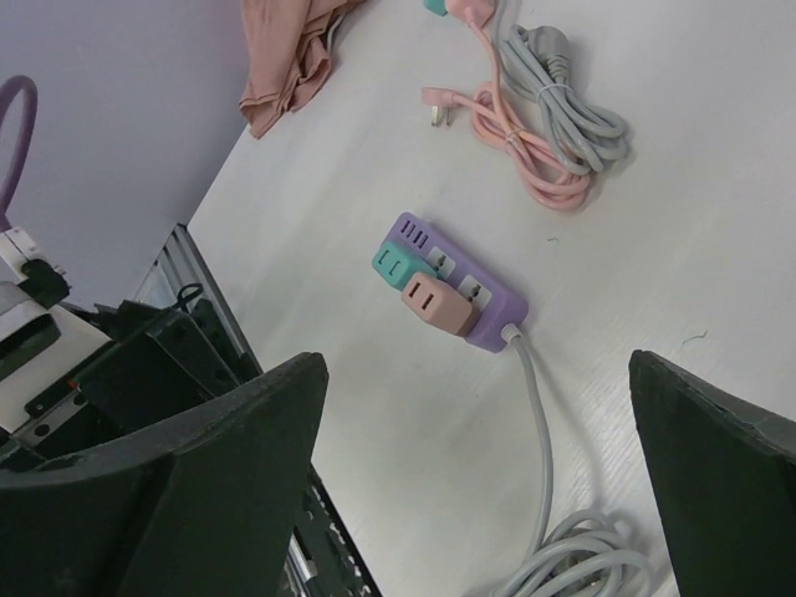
Side of the teal plug at <396, 264> with respect to the end effector: left or right?
Answer: It's left for the teal plug at <396, 264>.
I need the distance between the fingertips and the purple socket strip. Report lengths in cm.
Answer: About 25.0 centimetres straight-line.
What is the Euclidean distance from the gripper fingertips to the pink plug at <433, 299>? Report lengths in cm.
Answer: Estimated at 22.9 centimetres.
what's the forward distance to the teal plug at <396, 264> from the fingertips along the approach axis
Report lengths in cm.
Answer: Estimated 20.0 centimetres.
